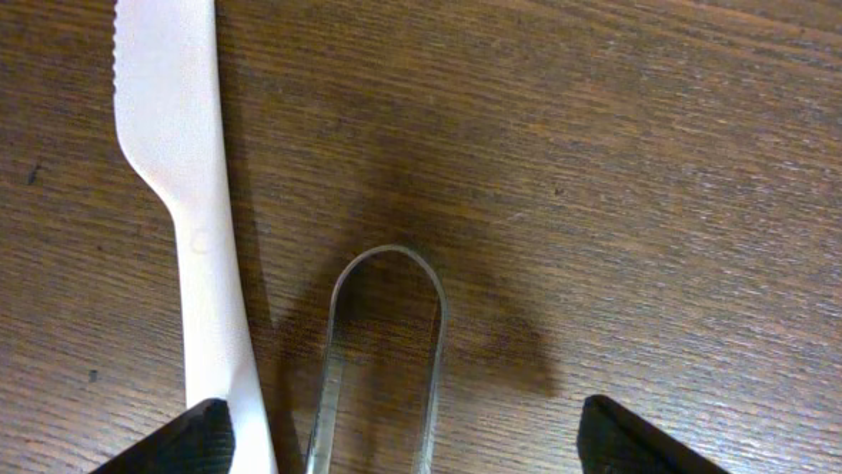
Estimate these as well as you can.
Lining up with the pale plastic knife — what's the left/right and up/down move for the gripper? Round it. Answer: Left by 5 centimetres, then up by 7 centimetres.
How far does the TCP still need to travel forward to reach the level of the pale plastic knife? Round it. Answer: 4 centimetres.
